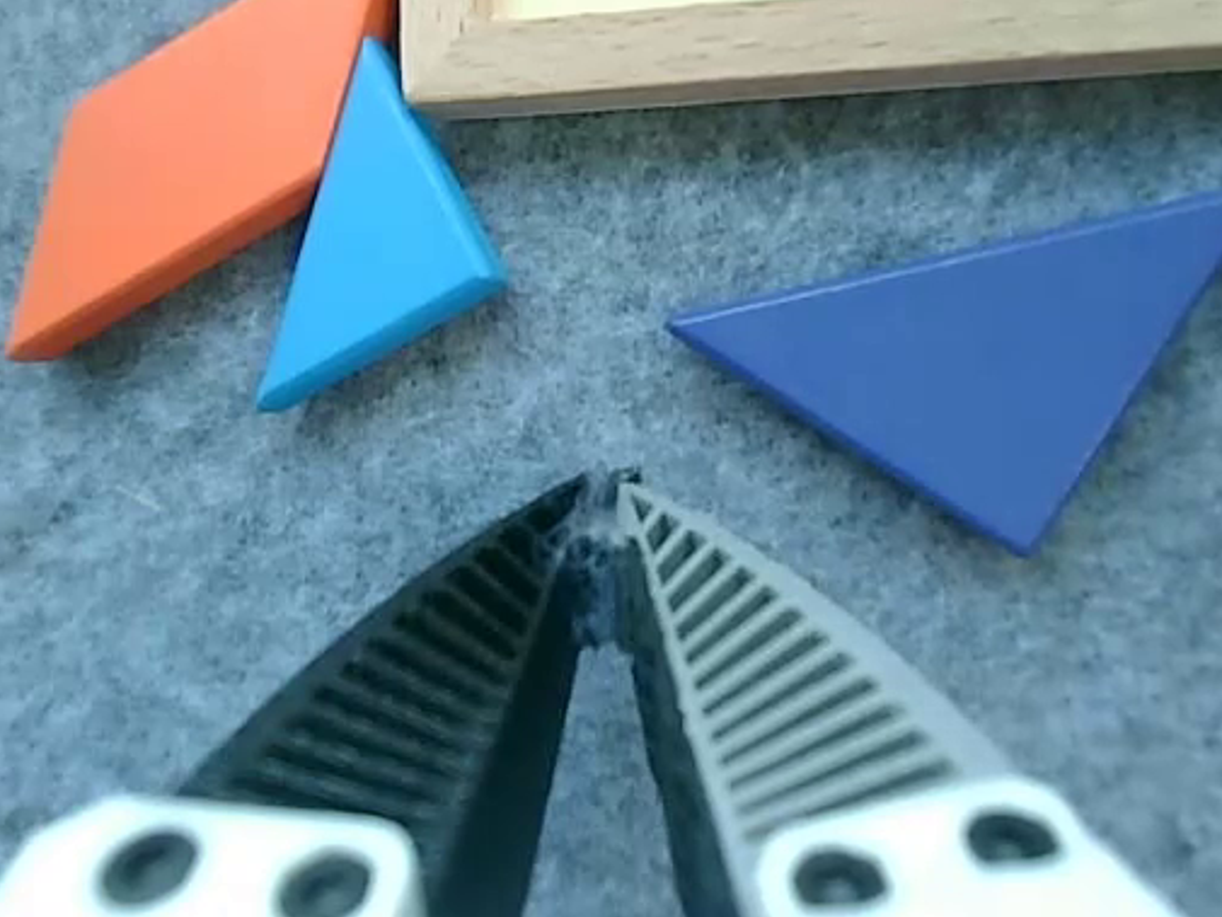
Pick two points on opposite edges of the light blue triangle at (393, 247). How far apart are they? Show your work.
Real size ~ 2.6 cm
Opposite edges: (307, 221), (502, 280)
Size in the image = sqrt((502 - 307)**2 + (280 - 221)**2) = 204 px
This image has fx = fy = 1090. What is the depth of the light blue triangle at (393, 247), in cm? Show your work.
Depth = focal length * real size / size in the image = 1090 * 2.6 / 204 = 13.9 cm
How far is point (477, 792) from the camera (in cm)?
8.3
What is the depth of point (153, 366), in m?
0.15
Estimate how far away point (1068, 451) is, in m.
0.12
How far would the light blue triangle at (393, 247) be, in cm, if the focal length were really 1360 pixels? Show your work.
Depth = focal length * real size / size in the image = 1360 * 2.6 / 204 = 17.3 cm
